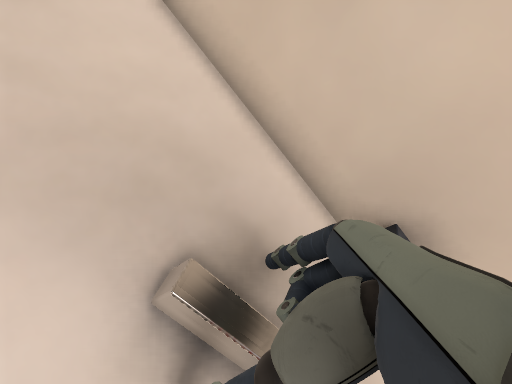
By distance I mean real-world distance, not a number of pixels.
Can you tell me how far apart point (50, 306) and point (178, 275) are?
50 millimetres

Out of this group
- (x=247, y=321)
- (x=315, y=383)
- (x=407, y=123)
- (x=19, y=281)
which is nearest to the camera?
(x=315, y=383)

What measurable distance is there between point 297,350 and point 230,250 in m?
0.115

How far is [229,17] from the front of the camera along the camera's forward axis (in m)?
0.275

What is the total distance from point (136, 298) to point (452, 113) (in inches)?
11.57

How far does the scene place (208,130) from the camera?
23.5cm

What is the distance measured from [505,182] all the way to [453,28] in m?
0.151

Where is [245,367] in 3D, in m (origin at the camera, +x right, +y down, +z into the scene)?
(-0.006, 0.098, 0.143)

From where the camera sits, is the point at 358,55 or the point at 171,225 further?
the point at 358,55

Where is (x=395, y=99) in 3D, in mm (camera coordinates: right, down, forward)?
(136, -90, 249)

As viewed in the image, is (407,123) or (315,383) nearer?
(315,383)

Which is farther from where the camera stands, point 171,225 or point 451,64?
point 451,64

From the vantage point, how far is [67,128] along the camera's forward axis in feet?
0.470

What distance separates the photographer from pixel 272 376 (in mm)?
77

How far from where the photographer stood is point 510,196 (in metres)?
0.248

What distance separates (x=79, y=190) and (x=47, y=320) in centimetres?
6.1

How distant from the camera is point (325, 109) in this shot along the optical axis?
0.278 m

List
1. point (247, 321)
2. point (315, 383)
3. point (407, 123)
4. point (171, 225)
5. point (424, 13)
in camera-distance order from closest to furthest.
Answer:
1. point (315, 383)
2. point (247, 321)
3. point (171, 225)
4. point (424, 13)
5. point (407, 123)

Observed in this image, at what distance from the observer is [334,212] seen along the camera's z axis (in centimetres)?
32.8

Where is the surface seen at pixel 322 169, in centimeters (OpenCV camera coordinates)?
(8.0, -2.7, 30.9)

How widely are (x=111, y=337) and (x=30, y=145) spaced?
0.329 feet

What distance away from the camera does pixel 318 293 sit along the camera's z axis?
0.079m

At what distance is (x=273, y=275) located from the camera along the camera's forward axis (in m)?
0.202
